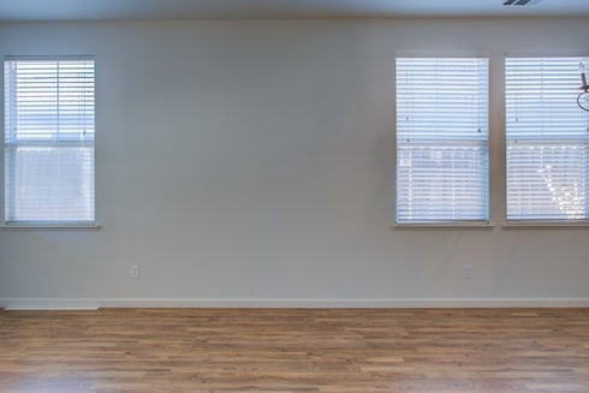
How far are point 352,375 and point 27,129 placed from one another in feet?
12.1

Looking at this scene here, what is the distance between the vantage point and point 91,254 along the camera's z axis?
392 centimetres

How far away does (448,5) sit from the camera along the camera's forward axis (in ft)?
11.7

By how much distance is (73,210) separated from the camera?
3.89 metres

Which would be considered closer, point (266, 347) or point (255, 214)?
point (266, 347)

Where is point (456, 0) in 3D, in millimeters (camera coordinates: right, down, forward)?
(1408, -1714, 3481)

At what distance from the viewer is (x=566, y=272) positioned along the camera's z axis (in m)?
4.05

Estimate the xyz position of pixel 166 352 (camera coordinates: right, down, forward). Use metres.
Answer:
(-0.93, 1.13, 2.94)

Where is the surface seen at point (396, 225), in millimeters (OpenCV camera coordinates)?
(981, 274, 3964)

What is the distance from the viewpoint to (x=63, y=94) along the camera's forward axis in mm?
3814

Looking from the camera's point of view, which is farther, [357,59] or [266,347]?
[357,59]

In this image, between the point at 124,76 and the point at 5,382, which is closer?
the point at 5,382

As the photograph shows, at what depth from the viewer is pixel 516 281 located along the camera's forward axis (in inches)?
159

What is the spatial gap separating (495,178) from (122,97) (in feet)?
12.3

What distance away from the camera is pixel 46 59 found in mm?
3782

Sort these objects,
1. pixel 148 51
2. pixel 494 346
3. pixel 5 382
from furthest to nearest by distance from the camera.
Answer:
pixel 148 51 > pixel 494 346 > pixel 5 382

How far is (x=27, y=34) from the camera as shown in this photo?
377 cm

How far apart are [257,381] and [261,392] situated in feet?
0.41

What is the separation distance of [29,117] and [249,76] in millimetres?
2205

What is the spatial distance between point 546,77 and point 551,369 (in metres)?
2.68

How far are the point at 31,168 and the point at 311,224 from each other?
2.81 meters

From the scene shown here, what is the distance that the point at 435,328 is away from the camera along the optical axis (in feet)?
11.4

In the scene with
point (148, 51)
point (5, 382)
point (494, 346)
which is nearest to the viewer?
point (5, 382)
